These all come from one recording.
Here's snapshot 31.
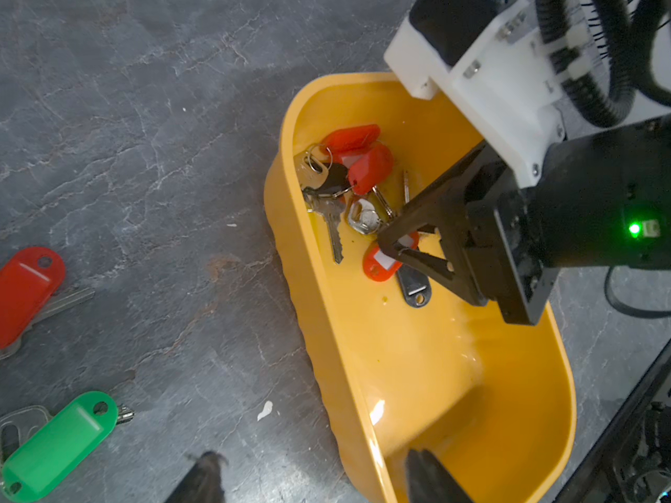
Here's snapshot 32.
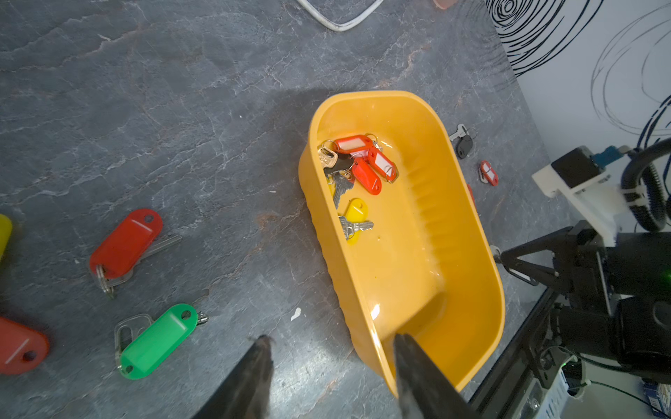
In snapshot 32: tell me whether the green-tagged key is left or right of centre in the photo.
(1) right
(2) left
(2) left
